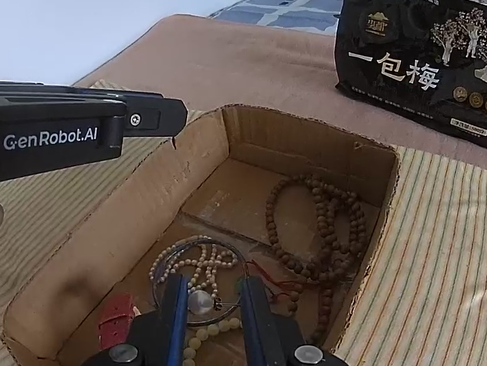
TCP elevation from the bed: 0.12m
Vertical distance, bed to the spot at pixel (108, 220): 0.05m
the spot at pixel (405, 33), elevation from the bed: 0.09m
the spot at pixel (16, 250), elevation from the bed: 0.00m
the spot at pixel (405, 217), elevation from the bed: 0.00m
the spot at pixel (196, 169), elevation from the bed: 0.02m
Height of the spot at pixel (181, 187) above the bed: 0.02m
